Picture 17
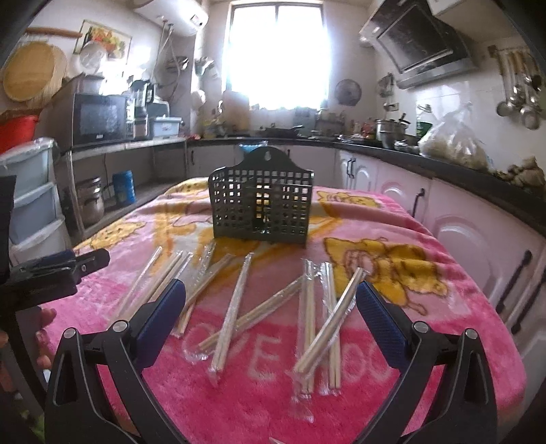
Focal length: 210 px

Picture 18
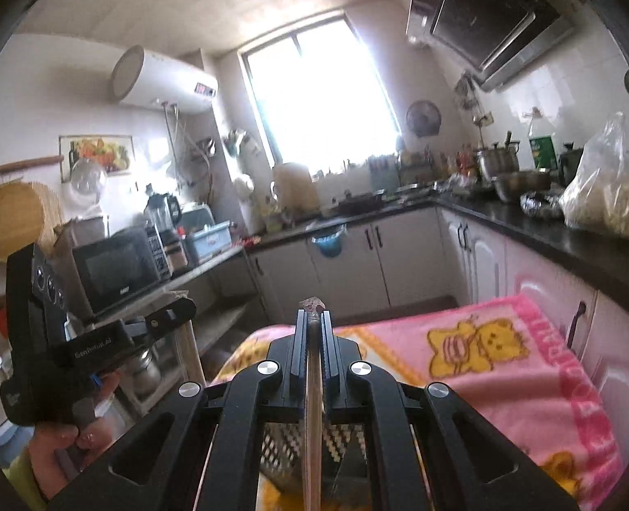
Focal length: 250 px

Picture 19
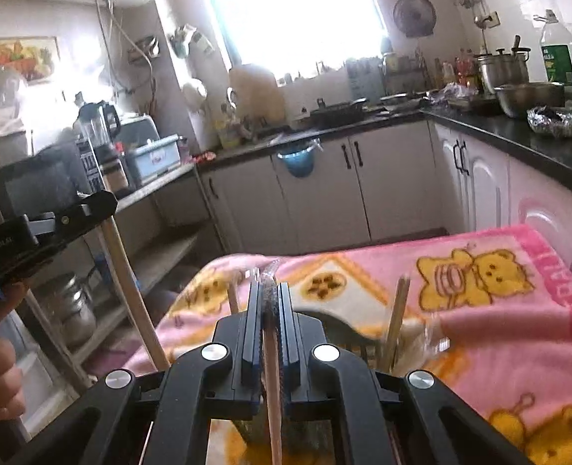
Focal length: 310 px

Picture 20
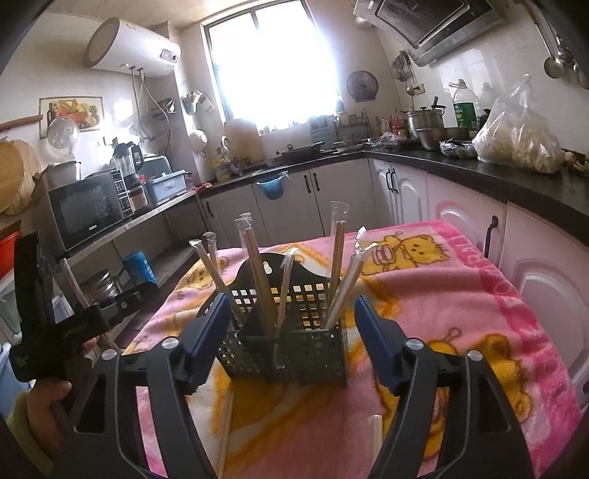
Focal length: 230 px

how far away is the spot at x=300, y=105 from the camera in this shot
182.3 centimetres

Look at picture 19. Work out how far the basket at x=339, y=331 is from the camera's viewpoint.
27.4 centimetres

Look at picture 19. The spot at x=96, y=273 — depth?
125.2 centimetres

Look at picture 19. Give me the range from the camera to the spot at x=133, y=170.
124.3 centimetres

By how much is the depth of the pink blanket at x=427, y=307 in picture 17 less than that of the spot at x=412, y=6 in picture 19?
122.7 centimetres

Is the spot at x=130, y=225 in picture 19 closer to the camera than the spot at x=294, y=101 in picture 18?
yes

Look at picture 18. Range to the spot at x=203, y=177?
178.6 centimetres

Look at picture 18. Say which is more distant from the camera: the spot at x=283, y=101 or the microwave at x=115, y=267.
the spot at x=283, y=101

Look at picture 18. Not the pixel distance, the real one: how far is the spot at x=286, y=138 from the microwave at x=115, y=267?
178.0 centimetres

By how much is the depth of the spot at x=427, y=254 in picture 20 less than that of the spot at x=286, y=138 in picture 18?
162.2 centimetres

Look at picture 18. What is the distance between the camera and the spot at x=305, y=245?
157.1 centimetres

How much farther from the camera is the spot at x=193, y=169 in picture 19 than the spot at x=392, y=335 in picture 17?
153.7 centimetres

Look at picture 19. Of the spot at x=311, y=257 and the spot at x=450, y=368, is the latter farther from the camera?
no

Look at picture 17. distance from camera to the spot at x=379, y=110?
171.4 centimetres

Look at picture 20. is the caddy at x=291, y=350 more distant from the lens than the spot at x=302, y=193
no

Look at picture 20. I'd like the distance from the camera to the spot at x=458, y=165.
40.7 centimetres

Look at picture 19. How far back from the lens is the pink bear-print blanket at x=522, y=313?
32.1 centimetres

